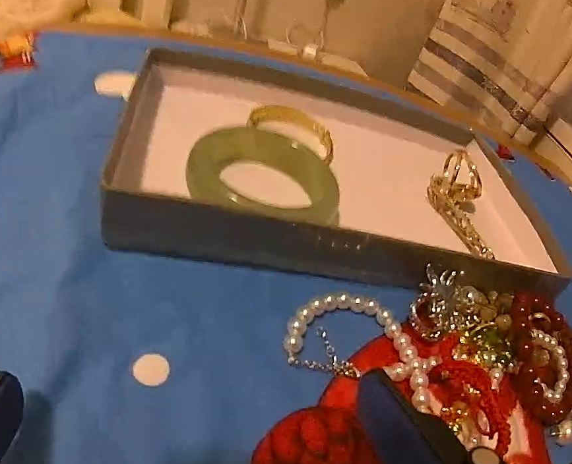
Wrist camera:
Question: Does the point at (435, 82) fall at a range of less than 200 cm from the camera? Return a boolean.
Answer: true

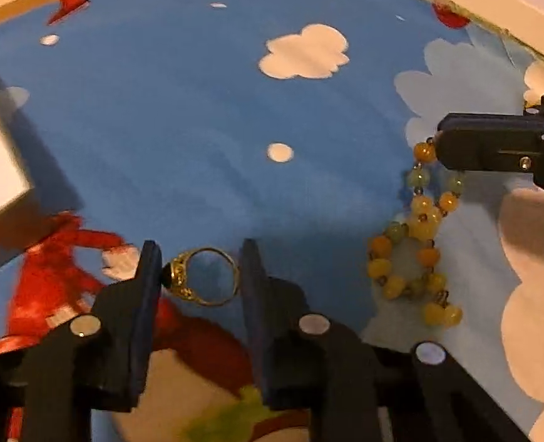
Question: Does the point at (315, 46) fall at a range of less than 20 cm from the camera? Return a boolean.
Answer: false

